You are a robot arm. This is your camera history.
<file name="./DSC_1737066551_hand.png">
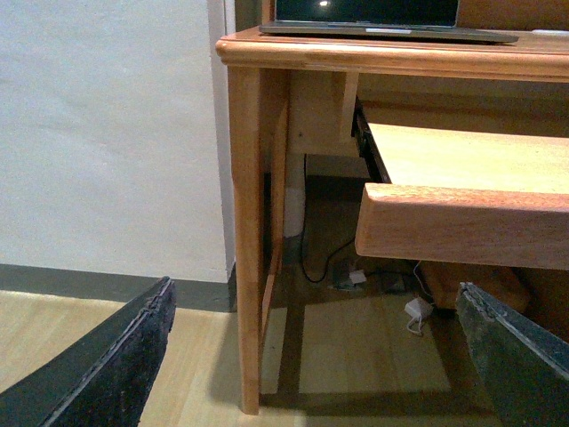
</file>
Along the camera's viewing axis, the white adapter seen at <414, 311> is 94.9 centimeters out.
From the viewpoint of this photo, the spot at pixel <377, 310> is 98.8 centimeters away.
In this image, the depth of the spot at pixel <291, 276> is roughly 111.0 centimeters.
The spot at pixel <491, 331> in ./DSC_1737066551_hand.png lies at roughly 8.5 centimeters from the camera.
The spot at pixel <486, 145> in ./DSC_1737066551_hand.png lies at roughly 35.0 centimeters from the camera.
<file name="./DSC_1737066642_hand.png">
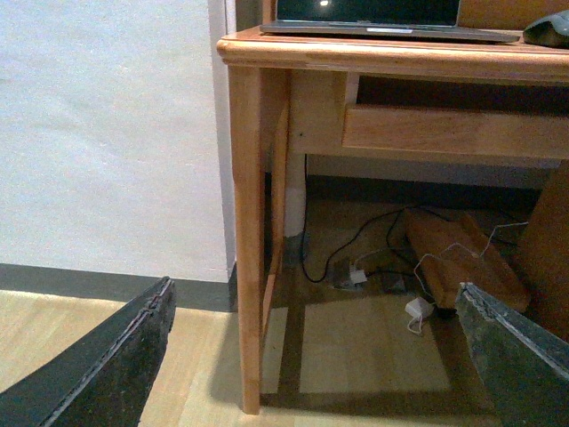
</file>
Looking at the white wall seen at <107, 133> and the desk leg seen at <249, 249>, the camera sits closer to the desk leg.
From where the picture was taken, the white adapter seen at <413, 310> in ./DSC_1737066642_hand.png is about 94.7 centimeters away.
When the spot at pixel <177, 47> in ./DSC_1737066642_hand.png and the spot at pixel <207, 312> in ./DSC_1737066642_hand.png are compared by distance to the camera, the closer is the spot at pixel <177, 47> in ./DSC_1737066642_hand.png.
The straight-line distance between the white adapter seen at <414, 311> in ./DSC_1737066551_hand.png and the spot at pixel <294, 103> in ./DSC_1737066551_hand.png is 62.5 centimeters.
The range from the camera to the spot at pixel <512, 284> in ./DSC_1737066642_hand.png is 93.8 centimeters.
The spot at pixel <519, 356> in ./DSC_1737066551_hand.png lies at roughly 7.7 centimeters from the camera.
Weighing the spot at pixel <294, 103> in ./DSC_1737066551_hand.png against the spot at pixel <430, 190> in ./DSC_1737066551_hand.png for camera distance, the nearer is the spot at pixel <430, 190> in ./DSC_1737066551_hand.png.
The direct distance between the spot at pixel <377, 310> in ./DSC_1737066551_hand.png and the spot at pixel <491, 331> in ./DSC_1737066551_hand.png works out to 95.5 centimeters.
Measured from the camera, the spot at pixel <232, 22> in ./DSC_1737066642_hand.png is 69.7 centimeters away.
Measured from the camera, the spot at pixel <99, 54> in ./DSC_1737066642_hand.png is 66.1 centimeters away.
